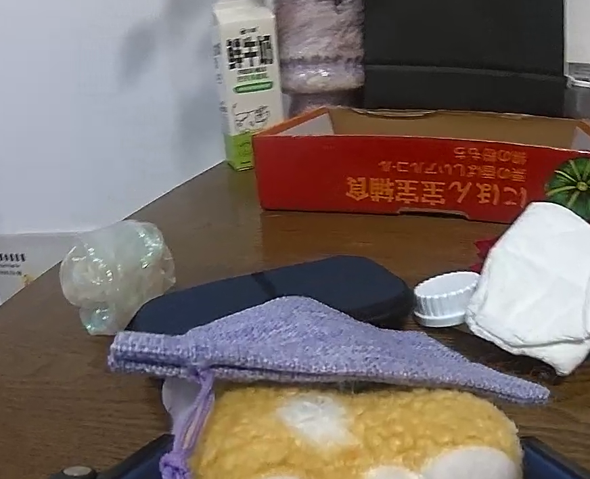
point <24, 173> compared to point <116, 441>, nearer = point <116, 441>
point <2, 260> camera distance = 112.3 cm
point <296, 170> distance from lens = 45.0 cm
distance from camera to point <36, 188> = 101.4 cm
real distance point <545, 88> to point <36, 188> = 98.8 cm
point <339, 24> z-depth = 61.1 cm
